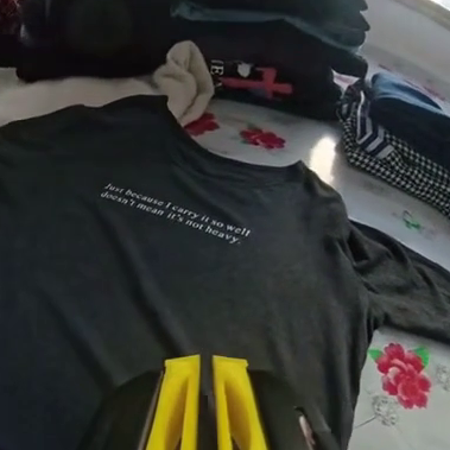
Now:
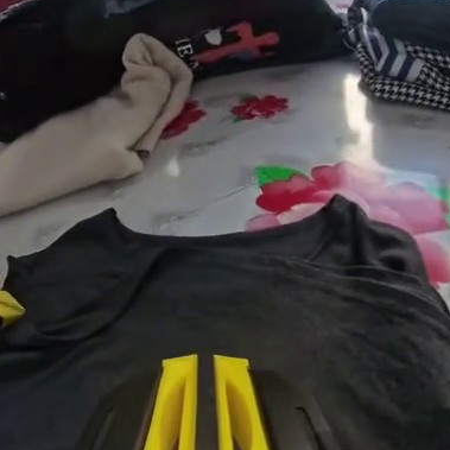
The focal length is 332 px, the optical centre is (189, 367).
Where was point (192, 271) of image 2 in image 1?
[205, 238]
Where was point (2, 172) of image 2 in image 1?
[17, 105]
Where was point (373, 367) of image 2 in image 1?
[327, 328]
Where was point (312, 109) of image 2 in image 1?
[300, 155]
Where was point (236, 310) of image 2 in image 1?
[238, 273]
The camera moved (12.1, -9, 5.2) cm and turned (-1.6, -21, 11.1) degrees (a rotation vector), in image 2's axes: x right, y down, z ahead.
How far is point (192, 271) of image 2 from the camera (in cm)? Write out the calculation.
Match in image 1: (205, 238)
Lens distortion: too large to triangulate
Depth by eye ≈ 30.3 cm
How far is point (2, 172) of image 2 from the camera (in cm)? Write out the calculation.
Match in image 1: (17, 105)
Lens distortion: too large to triangulate
Depth by eye ≈ 49.4 cm
